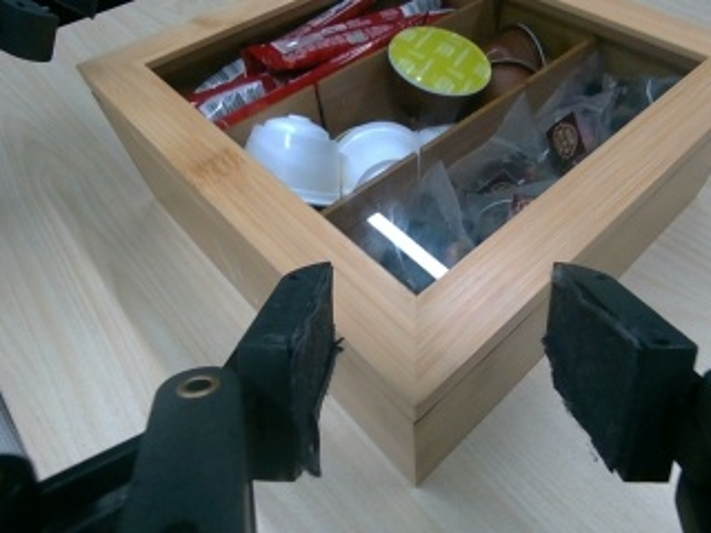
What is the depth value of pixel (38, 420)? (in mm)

around 225 millimeters

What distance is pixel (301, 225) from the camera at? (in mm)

around 161 millimeters

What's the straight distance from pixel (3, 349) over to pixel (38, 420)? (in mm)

around 49 millimeters

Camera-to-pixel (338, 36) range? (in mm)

around 252 millimeters

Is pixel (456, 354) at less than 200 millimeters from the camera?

yes

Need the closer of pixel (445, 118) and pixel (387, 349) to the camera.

pixel (387, 349)

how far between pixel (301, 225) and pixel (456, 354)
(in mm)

around 67 millimeters

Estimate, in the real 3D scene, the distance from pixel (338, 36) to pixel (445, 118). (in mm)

around 71 millimeters

